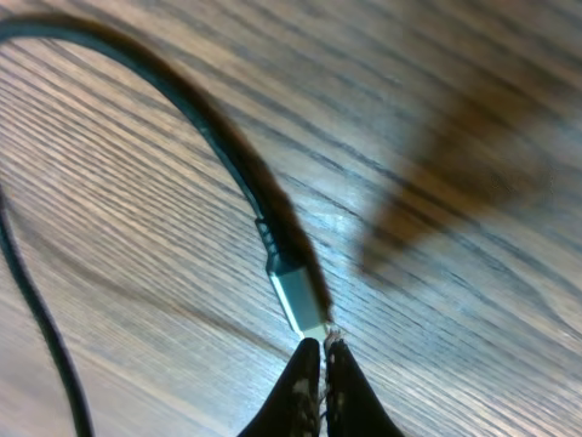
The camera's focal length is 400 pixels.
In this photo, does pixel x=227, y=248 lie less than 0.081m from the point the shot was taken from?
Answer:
no
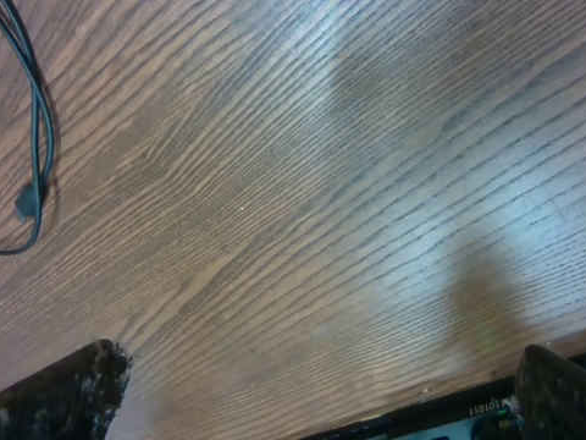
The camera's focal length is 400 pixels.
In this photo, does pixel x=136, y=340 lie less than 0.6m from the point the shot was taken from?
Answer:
yes
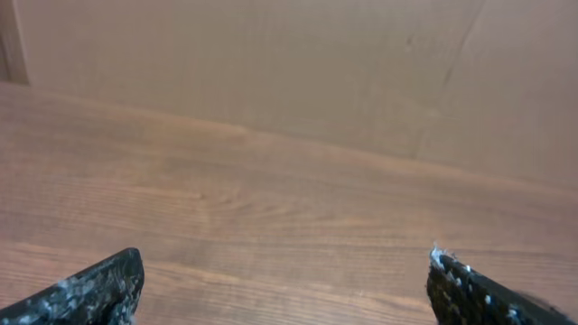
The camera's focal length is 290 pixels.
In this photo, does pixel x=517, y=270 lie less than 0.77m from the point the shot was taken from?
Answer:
yes
